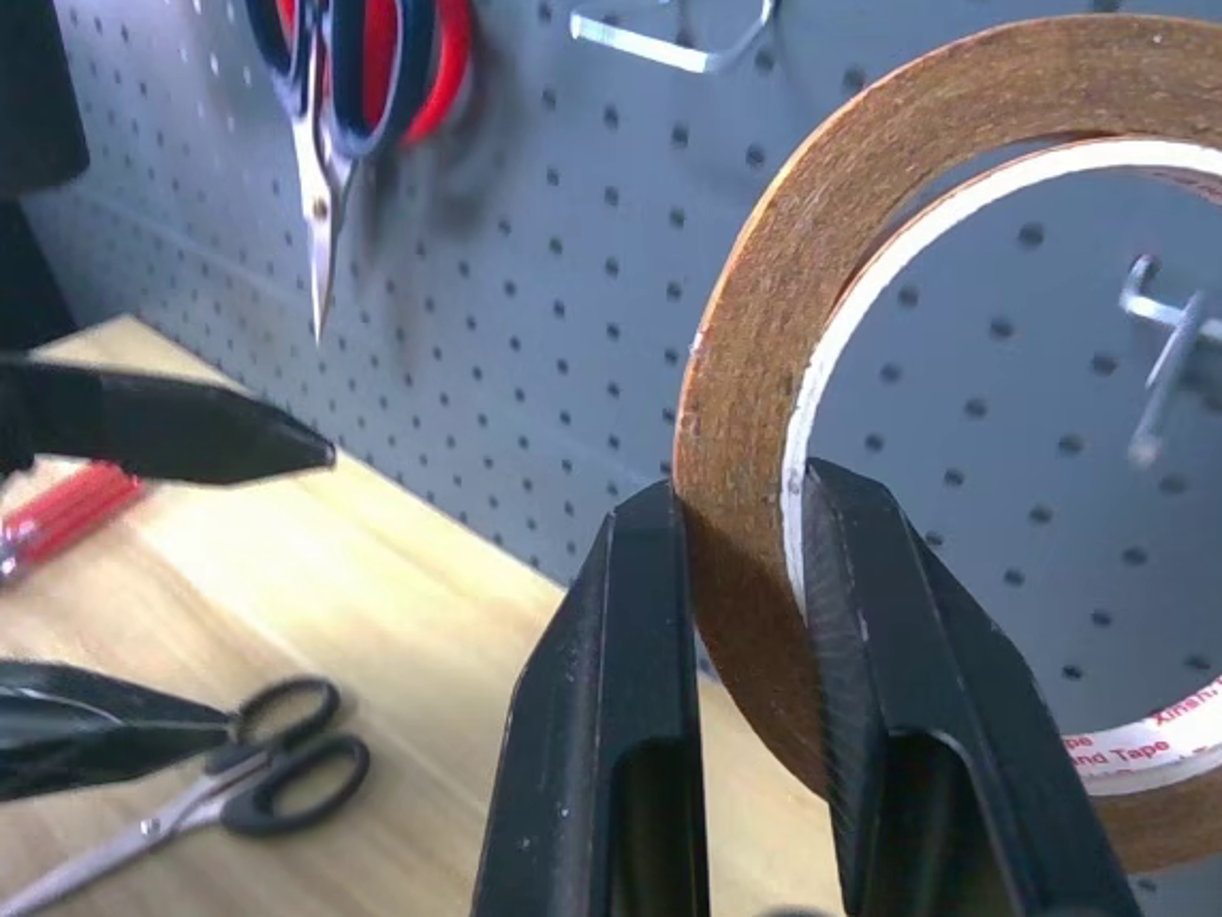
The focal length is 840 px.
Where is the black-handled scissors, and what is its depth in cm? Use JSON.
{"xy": [268, 757], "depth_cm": 32.3}
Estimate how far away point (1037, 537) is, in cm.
23.8
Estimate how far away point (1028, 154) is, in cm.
9.7
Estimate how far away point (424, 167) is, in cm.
30.8
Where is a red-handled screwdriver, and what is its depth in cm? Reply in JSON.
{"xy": [88, 499], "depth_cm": 41.7}
